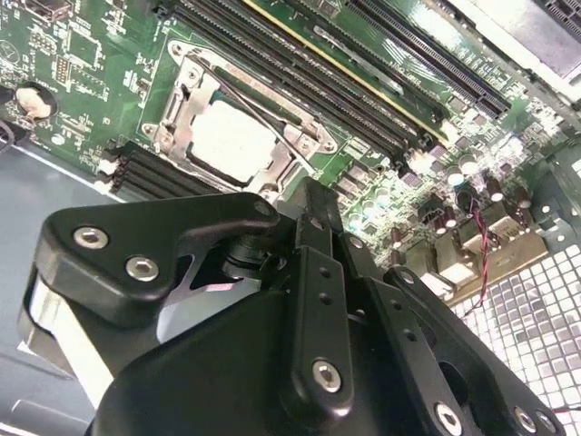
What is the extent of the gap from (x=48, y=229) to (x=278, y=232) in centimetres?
6.5

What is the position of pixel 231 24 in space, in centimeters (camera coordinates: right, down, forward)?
(-2.7, -8.9, 16.7)

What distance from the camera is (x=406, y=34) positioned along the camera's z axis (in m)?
0.15

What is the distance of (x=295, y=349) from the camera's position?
6.7 centimetres

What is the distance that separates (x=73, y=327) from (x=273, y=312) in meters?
0.04

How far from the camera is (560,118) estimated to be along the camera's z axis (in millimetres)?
173

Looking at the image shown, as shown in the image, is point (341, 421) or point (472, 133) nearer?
point (341, 421)

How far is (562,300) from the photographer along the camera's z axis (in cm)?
16.7

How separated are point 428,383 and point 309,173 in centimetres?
16.1

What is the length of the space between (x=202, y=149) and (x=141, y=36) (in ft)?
0.22

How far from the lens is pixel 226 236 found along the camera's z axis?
10.3 cm

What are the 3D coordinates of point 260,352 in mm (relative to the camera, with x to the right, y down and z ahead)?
(-6, 27, 72)

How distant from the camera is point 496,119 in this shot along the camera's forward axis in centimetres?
16.9

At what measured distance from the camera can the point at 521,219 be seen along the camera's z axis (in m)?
0.20

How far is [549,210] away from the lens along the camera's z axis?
0.19 metres

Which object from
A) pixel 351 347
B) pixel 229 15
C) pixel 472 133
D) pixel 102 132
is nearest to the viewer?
pixel 351 347

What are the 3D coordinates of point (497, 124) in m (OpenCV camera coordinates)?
(0.106, -0.046, 0.181)

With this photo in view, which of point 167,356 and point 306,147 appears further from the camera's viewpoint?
point 306,147

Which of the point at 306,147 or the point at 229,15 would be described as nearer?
the point at 229,15

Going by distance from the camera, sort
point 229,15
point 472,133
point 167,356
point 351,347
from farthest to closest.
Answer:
point 472,133, point 229,15, point 351,347, point 167,356

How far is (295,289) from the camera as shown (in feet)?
0.28

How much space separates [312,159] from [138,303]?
16.1 cm
